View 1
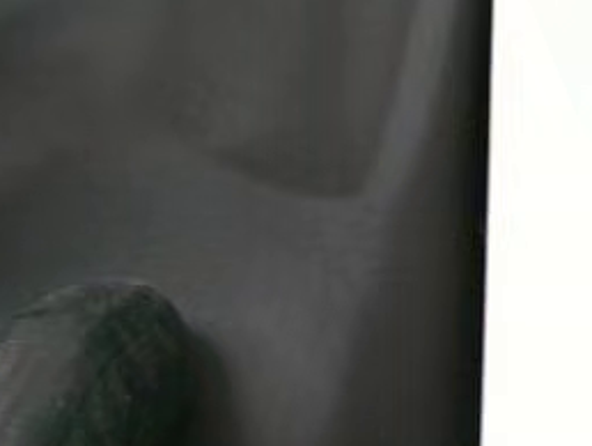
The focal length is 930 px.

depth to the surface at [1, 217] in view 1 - 11.5 cm
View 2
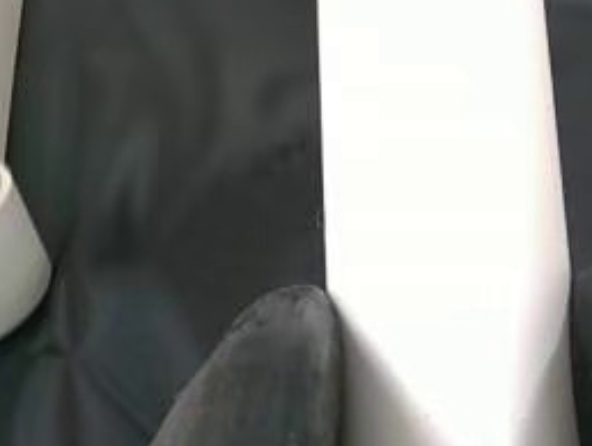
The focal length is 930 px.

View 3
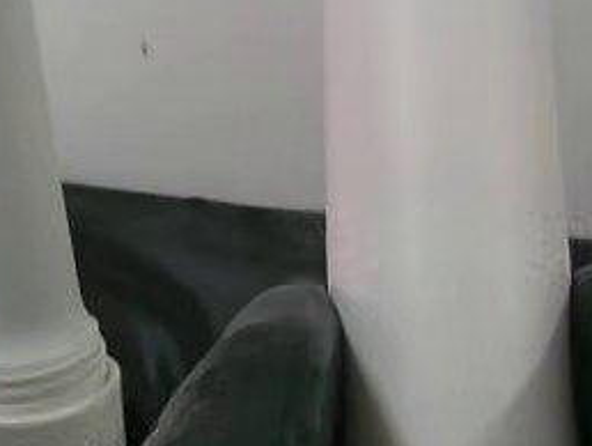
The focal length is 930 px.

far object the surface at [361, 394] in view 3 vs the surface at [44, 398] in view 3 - The surface at [44, 398] in view 3
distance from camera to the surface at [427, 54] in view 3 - 9.2 cm
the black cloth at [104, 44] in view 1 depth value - 12.8 cm
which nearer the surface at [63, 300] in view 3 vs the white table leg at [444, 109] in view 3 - The white table leg at [444, 109] in view 3
